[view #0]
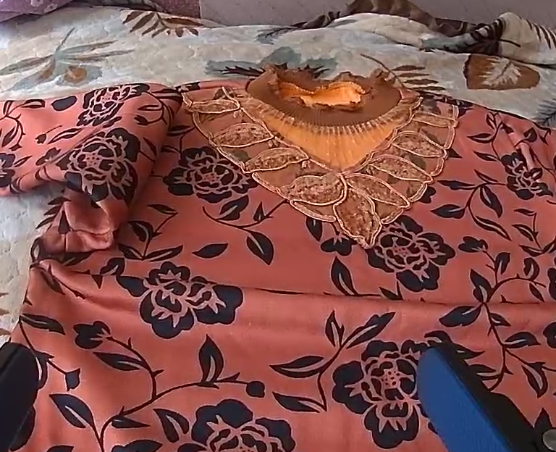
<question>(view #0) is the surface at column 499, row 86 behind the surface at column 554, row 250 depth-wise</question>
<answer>yes</answer>
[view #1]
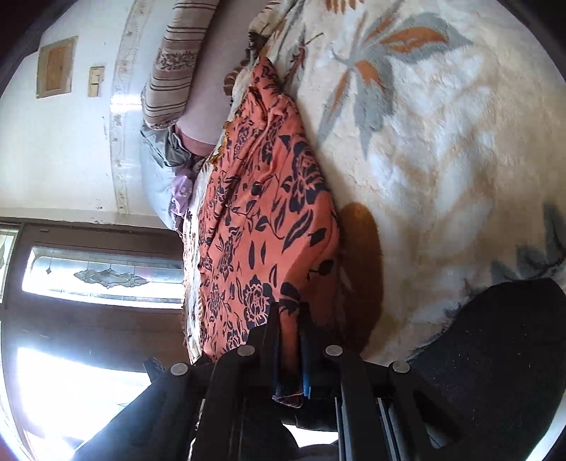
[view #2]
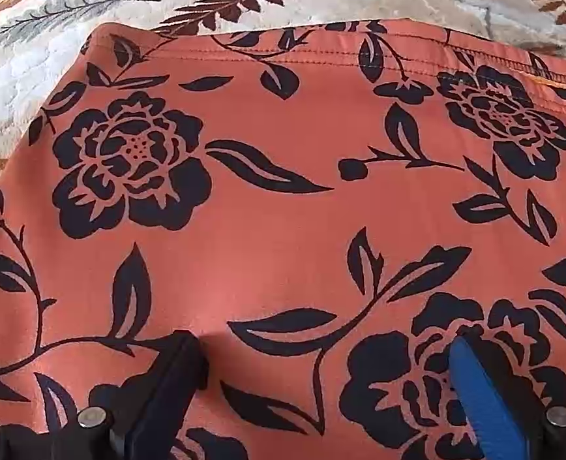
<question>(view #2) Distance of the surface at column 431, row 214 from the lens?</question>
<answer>Relative to the camera, the surface at column 431, row 214 sits at a depth of 13.5cm.</answer>
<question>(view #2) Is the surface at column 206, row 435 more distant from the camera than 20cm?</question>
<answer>no</answer>
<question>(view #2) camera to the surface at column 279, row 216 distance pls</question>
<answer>The camera depth at the surface at column 279, row 216 is 13.5cm.</answer>
